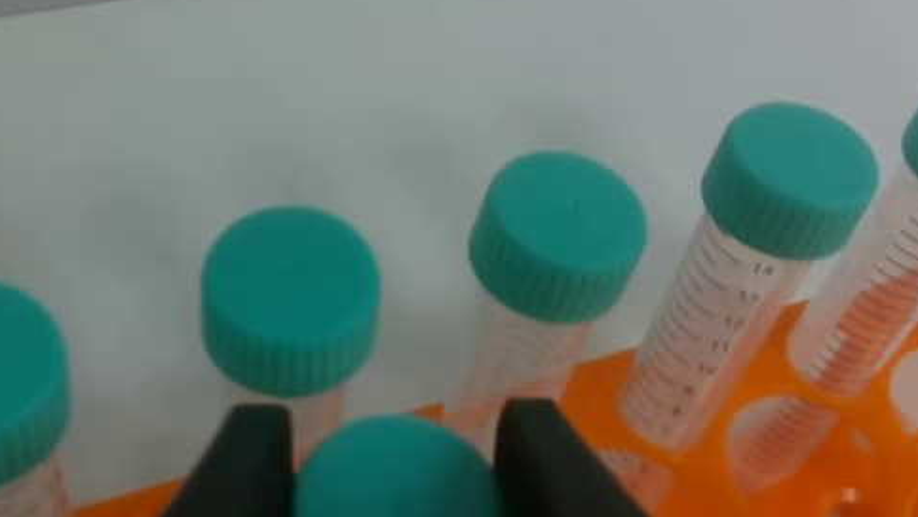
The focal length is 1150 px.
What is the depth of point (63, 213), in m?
0.261
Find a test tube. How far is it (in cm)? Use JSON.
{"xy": [291, 274], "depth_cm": 11.5}
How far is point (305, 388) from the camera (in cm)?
11.4
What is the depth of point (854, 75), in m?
0.330
